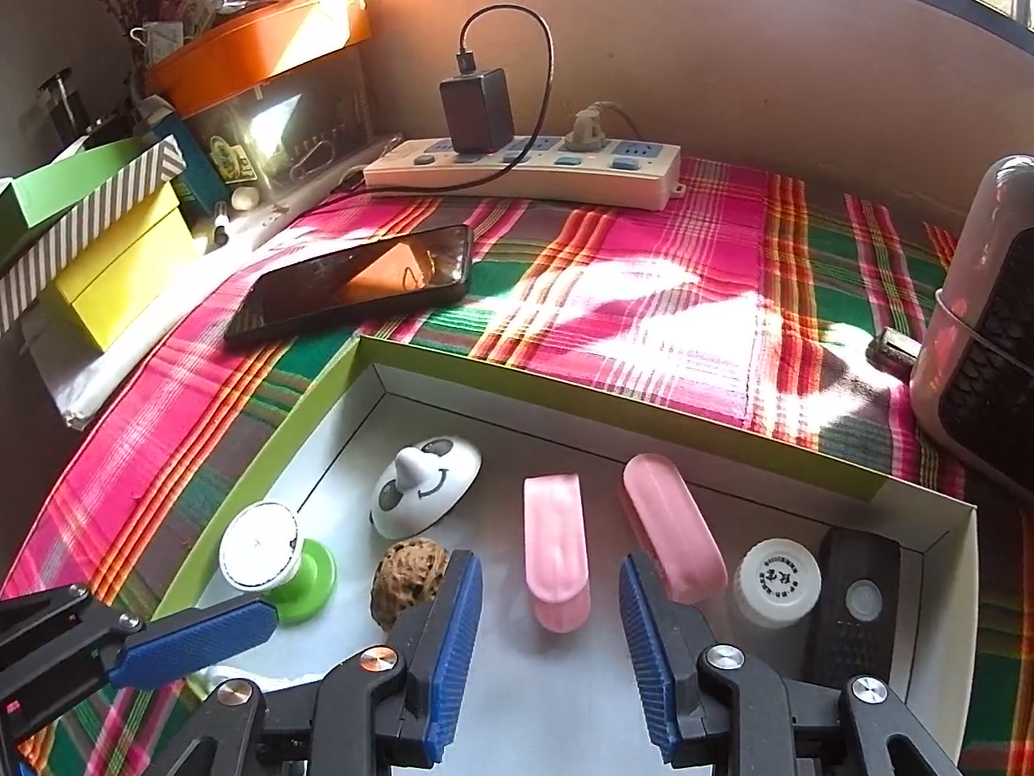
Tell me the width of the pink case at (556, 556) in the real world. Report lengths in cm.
It's about 1.8 centimetres across.
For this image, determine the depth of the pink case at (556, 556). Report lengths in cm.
I'd say 13.7 centimetres.
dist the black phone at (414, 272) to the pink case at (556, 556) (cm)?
Around 19.4 centimetres.
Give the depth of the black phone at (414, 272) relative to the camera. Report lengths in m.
Depth: 0.260 metres.
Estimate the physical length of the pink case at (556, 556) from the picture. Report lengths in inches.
Probably 1.9 inches.
